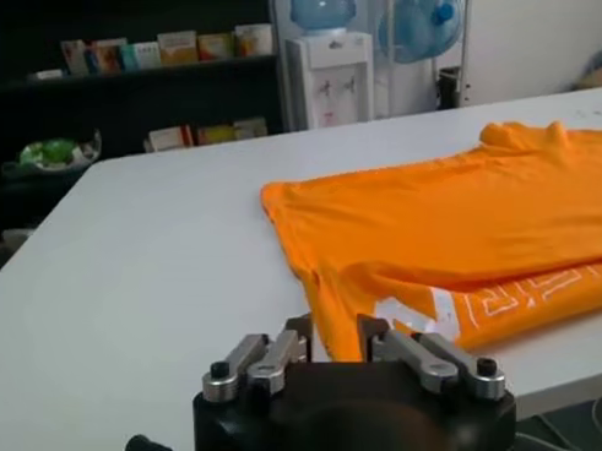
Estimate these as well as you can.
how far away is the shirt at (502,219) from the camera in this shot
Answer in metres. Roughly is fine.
It's roughly 0.39 m from the lens.

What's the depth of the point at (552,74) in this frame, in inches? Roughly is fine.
I'd estimate 86 in.

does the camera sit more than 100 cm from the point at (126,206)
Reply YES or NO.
NO

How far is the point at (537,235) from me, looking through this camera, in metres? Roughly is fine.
The point at (537,235) sits about 0.36 m away.

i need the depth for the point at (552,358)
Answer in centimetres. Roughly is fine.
Estimated at 25 cm.

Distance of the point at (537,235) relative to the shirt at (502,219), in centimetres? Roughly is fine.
That's roughly 4 cm.

